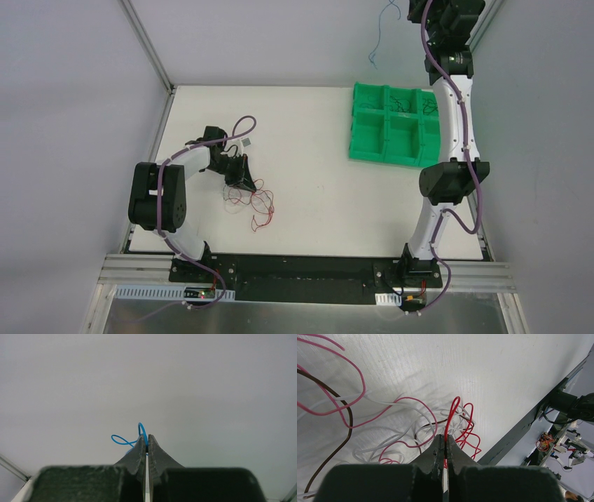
From the viewpoint of this photo, the spot at pixel [393, 353] is 11.2 centimetres away.
The real-world distance between the spot at pixel [432, 480] and the spot at pixel [393, 353] is approximately 10.2 centimetres.
The estimated distance from the spot at pixel [474, 420] to the spot at pixel [522, 395] is 15.9 centimetres.
In terms of distance to the camera, between the spot at pixel [522, 395] and the spot at pixel [474, 420] the larger belongs to the spot at pixel [522, 395].
The photo places the spot at pixel [432, 480] at a depth of 4.4 centimetres.
In the real scene, the spot at pixel [582, 364] and the spot at pixel [504, 435] are separated by 55.5 centimetres, point to point.
Looking at the spot at pixel [504, 435] and the spot at pixel [476, 454], what sits nearer the lens is the spot at pixel [476, 454].
